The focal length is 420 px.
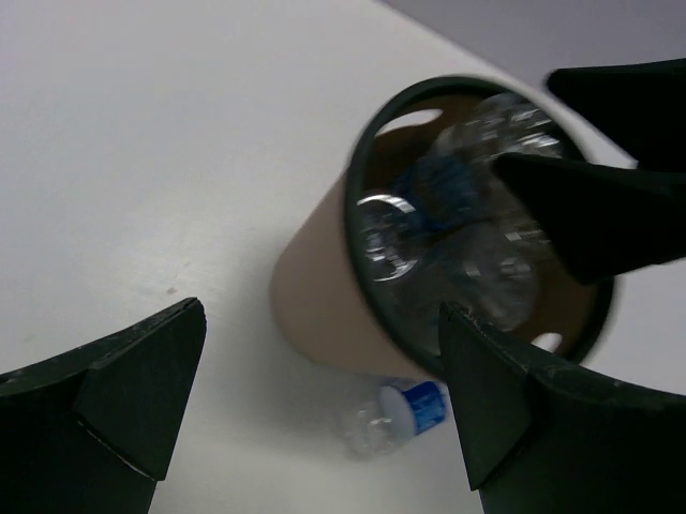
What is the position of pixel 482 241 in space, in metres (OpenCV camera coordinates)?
(0.091, -0.012, 0.257)

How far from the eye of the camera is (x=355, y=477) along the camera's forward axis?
427mm

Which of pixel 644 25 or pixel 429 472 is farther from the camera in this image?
pixel 644 25

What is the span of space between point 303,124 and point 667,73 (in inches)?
14.22

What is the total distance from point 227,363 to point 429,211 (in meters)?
0.25

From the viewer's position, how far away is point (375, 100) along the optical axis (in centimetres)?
55.6

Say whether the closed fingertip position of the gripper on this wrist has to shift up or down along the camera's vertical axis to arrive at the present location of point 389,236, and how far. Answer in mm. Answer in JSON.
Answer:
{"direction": "up", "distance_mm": 33}

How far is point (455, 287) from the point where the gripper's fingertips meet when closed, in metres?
0.13

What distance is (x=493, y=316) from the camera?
0.819 ft

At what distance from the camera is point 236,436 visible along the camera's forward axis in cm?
39.4

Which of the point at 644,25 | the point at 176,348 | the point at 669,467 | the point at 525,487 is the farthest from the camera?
the point at 644,25

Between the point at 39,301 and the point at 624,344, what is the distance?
0.74 metres

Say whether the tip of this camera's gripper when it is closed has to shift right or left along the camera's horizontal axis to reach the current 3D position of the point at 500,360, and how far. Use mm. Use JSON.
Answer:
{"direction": "right", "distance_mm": 42}

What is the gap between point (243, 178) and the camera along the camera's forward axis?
18.11 inches

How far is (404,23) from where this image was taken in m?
0.61

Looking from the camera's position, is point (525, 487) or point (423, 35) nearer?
point (525, 487)

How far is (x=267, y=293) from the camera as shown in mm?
439

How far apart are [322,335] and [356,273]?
13.4cm

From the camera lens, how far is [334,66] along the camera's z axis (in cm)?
54.4

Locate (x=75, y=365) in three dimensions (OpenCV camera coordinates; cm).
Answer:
(-5.3, 2.1, 8.5)

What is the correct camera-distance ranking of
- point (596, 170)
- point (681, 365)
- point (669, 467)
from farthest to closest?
point (681, 365) → point (596, 170) → point (669, 467)

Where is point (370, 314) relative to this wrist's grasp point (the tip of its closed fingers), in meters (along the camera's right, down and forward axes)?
(0.023, 0.010, 0.065)

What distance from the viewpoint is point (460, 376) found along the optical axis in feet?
0.40

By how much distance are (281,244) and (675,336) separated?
66.0 centimetres

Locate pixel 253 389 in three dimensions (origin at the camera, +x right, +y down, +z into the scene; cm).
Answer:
(-7.9, 12.5, 41.1)

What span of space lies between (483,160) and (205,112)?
1.086ft

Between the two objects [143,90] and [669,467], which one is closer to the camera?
[669,467]
